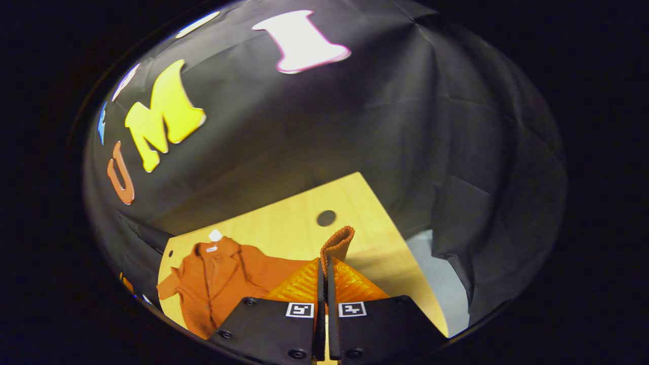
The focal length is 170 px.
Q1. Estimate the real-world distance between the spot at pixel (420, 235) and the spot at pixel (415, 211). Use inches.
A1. As the crow flies, the spot at pixel (420, 235) to the spot at pixel (415, 211) is 17.1 inches.

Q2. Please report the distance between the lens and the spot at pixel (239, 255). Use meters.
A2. The spot at pixel (239, 255) has a depth from the camera of 0.393 meters.

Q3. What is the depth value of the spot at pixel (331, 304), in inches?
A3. The estimated depth of the spot at pixel (331, 304) from the camera is 2.6 inches.

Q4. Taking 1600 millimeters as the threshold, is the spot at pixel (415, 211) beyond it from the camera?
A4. Nope.

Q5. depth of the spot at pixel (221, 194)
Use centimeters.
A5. Relative to the camera, the spot at pixel (221, 194) sits at a depth of 47.3 centimeters.

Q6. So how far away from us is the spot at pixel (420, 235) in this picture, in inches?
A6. From the lens, the spot at pixel (420, 235) is about 41.3 inches away.

